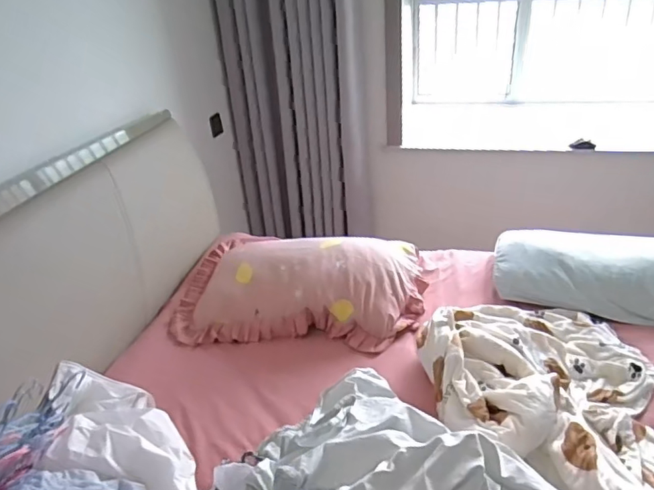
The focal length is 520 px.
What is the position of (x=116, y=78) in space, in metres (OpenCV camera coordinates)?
(-0.664, -0.528, 1.702)

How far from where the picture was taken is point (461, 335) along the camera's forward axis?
48.69 inches

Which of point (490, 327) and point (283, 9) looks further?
point (283, 9)

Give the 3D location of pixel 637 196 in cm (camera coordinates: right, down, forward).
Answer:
(144.4, -22.6, 236.1)

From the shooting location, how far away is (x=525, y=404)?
1.020m

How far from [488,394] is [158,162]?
3.685ft

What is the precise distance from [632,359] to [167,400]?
1155mm

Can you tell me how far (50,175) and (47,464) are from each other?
63.7 cm

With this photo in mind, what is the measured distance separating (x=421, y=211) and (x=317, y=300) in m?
1.191

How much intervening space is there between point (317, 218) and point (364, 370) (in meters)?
1.490

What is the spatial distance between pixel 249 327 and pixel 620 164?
1.872 m

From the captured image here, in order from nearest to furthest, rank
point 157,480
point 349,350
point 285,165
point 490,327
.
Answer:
point 157,480
point 490,327
point 349,350
point 285,165

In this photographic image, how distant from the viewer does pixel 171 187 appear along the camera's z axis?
1622 millimetres

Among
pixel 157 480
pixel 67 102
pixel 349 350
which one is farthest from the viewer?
pixel 67 102

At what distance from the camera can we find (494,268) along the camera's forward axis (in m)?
1.617

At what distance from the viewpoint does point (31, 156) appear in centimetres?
151.1

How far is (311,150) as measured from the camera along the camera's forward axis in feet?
8.264

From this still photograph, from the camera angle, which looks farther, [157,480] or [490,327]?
[490,327]

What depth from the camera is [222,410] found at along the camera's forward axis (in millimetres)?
1287

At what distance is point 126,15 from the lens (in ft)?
5.450

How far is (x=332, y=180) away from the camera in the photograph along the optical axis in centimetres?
256.2

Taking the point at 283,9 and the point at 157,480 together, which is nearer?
the point at 157,480

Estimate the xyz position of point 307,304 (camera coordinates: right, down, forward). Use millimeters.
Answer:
(-54, 169, 1477)
